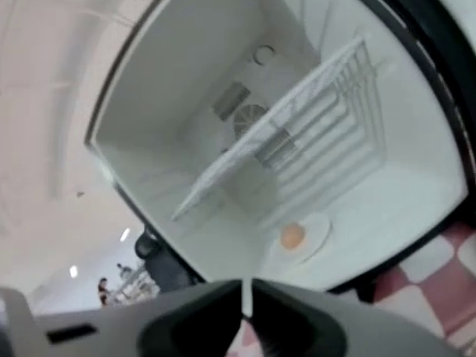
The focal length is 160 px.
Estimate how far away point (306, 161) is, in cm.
33.3
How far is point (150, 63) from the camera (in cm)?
17.5
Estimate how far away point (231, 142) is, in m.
0.351
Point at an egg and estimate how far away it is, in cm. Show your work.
Location: (293, 231)
Edge pixels: (282, 245), (301, 226)
Apparent size = sqrt((301 - 282)**2 + (245 - 226)**2) = 27 px
True size ~ 5.5 cm
Depth = focal length * true size / apparent size = 160 * 5.5 / 27 = 32.6 cm
